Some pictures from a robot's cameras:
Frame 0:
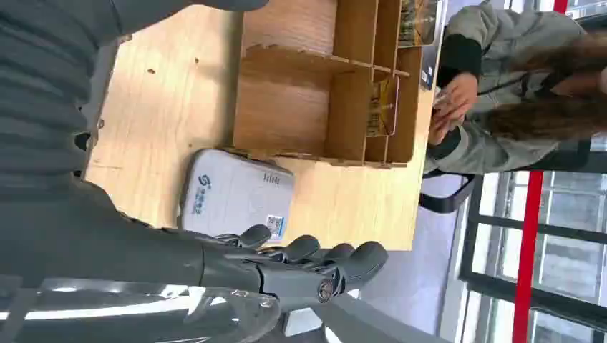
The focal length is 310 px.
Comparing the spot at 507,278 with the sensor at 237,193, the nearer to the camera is the sensor at 237,193.
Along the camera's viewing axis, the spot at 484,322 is 3.0 m out.
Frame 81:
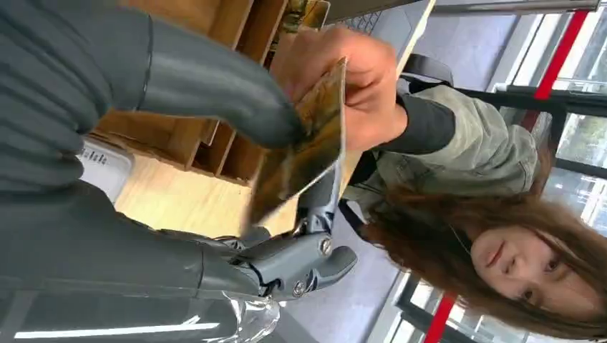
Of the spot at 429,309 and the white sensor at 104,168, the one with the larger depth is the spot at 429,309.
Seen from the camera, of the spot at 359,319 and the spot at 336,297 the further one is the spot at 359,319.
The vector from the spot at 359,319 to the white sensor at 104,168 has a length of 2.8 m.
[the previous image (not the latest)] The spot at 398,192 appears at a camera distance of 0.6 m.
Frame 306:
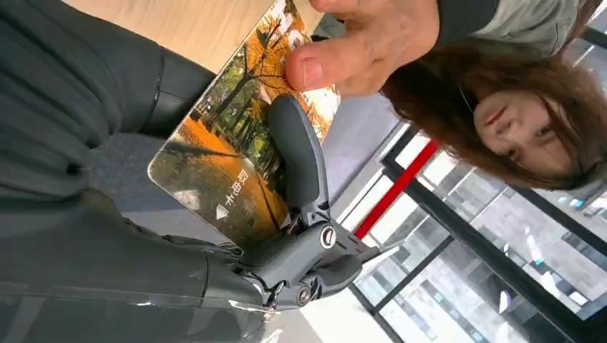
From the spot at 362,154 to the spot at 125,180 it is 2.2 m.
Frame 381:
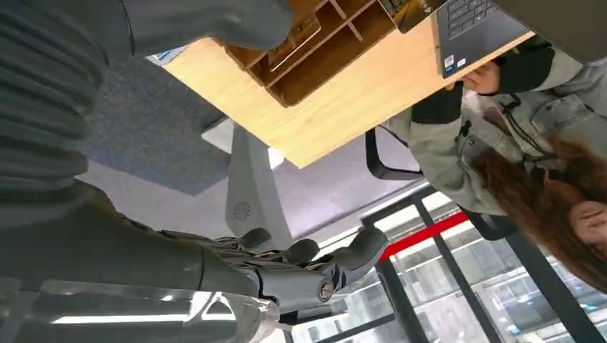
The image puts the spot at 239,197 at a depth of 1.4 m.
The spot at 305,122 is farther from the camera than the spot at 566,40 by 0.3 m.
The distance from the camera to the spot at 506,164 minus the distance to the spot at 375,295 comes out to -2.3 m.
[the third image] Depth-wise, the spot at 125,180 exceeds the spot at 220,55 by 1.1 m.
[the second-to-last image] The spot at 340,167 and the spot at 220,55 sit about 2.5 m from each other.
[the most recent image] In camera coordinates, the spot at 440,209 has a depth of 3.1 m.
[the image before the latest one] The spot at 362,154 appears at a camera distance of 3.1 m.
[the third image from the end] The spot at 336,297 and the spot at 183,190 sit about 2.2 m from each other.
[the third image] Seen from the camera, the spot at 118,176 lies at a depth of 1.5 m.
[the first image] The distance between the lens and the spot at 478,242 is 3.0 m.
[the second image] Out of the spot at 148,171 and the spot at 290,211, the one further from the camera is the spot at 290,211.
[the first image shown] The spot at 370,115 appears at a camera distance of 0.3 m.
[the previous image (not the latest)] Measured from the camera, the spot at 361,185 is 3.4 m away.
